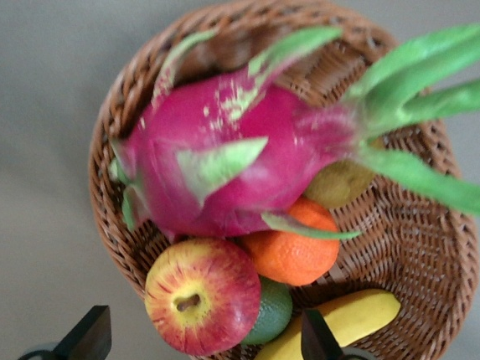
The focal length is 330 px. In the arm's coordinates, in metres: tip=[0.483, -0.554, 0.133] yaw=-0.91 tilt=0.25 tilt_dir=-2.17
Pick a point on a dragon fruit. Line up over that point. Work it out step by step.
Dragon fruit: pixel (233, 163)
Going straight down, the gripper lands at: (205, 303)
Gap right in the image ≈ 0.015 m
Gap up in the image ≈ 0.082 m
Image right, in the arm's axes = (cos(yaw), sin(yaw)) = (cos(-0.91), sin(-0.91)) = (0.614, -0.790)
Image up, in the arm's axes = (-sin(yaw), cos(yaw)) = (0.790, 0.614)
Move = gap right * image right + gap up * image up = 0.015 * (0.614, -0.790) + 0.082 * (0.790, 0.614) = (0.074, 0.038) m
New position = tip + move = (0.483, -0.554) + (0.074, 0.038) = (0.557, -0.516) m
Distance to move = sqrt(0.074^2 + 0.038^2) = 0.083 m
Already lined up (within 0.02 m)? 0.083 >= 0.02, so no
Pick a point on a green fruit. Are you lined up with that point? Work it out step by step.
Green fruit: pixel (270, 314)
Going straight down, the gripper lands at: (205, 303)
Gap right in the image ≈ 0.049 m
Gap up in the image ≈ -0.052 m
Image right, in the arm's axes = (cos(yaw), sin(yaw)) = (cos(-0.91), sin(-0.91)) = (0.614, -0.790)
Image up, in the arm's axes = (-sin(yaw), cos(yaw)) = (0.790, 0.614)
Move = gap right * image right + gap up * image up = 0.049 * (0.614, -0.790) + (-0.052) * (0.790, 0.614) = (-0.011, -0.071) m
New position = tip + move = (0.483, -0.554) + (-0.011, -0.071) = (0.472, -0.625) m
Distance to move = sqrt((-0.011)^2 + (-0.071)^2) = 0.072 m
Lined up (within 0.02 m)? 0.072 >= 0.02, so no
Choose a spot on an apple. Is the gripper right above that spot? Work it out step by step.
Apple: pixel (203, 295)
Going straight down, the gripper lands at: (205, 303)
Gap right in the image ≈ -0.002 m
Gap up in the image ≈ 0.003 m
Image right, in the arm's axes = (cos(yaw), sin(yaw)) = (cos(-0.91), sin(-0.91)) = (0.614, -0.790)
Image up, in the arm's axes = (-sin(yaw), cos(yaw)) = (0.790, 0.614)
Move = gap right * image right + gap up * image up = -0.002 * (0.614, -0.790) + 0.003 * (0.790, 0.614) = (0.001, 0.003) m
New position = tip + move = (0.483, -0.554) + (0.001, 0.003) = (0.484, -0.551) m
Distance to move = sqrt(0.001^2 + 0.003^2) = 0.003 m
Lined up (within 0.02 m)? 0.003 < 0.02, so yes
